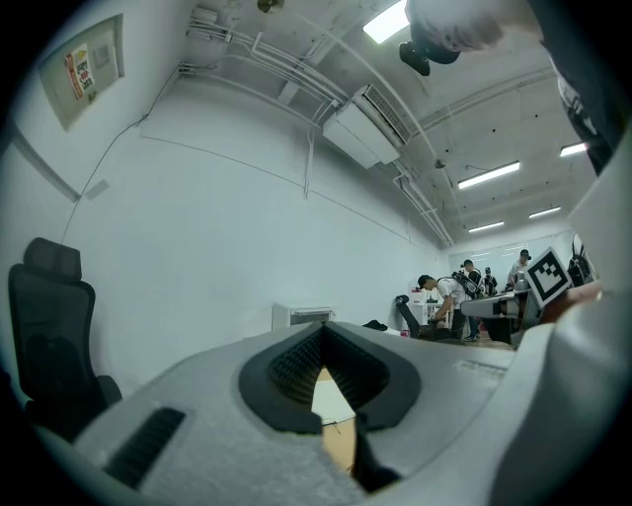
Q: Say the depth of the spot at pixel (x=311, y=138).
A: Looks like 152 cm.
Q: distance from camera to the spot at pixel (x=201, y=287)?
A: Maybe 80 cm.
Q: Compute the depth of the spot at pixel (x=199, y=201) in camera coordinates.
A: Maybe 85 cm.
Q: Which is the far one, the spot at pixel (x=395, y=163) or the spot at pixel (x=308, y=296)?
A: The spot at pixel (x=395, y=163), by depth.
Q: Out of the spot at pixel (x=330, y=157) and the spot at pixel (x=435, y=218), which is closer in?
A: It looks like the spot at pixel (x=330, y=157) is nearer.
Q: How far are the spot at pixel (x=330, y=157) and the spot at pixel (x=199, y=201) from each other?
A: Somewhere around 160 cm.
